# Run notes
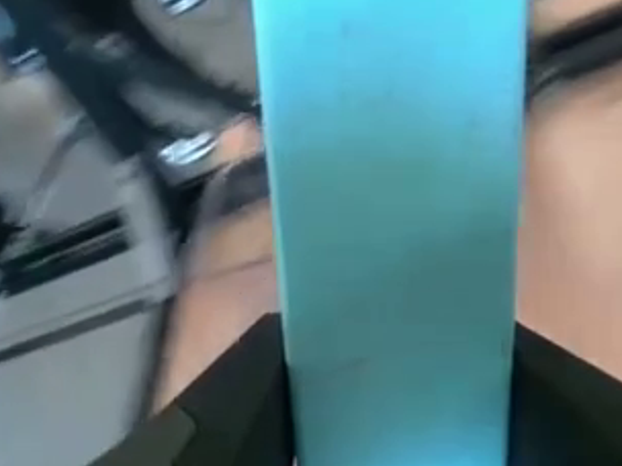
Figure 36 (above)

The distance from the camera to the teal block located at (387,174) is 7.9 cm.
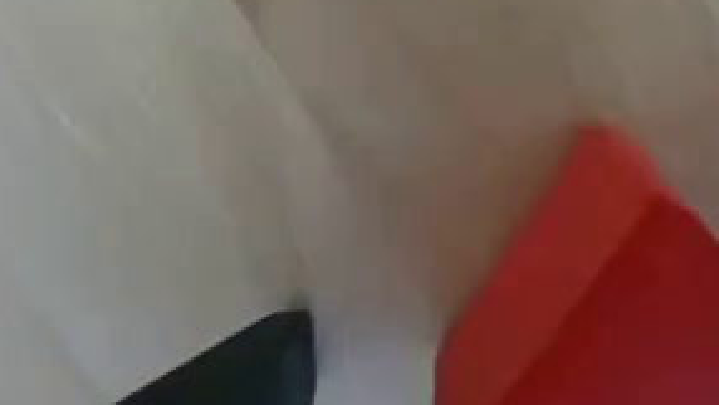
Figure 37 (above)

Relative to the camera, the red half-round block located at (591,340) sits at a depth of 8.5 cm.
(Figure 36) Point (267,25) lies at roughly 7.4 cm from the camera.
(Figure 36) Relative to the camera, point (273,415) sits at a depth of 7.7 cm.
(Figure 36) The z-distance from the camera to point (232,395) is 7.5 cm.
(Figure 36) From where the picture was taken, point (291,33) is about 7.4 cm away.
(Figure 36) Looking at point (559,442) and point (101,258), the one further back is point (101,258).
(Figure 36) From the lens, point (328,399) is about 8.9 cm away.
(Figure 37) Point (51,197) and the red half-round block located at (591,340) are 6.9 cm apart.
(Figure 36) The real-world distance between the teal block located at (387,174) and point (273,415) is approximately 3.1 cm.
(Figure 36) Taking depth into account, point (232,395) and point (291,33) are 4.1 cm apart.
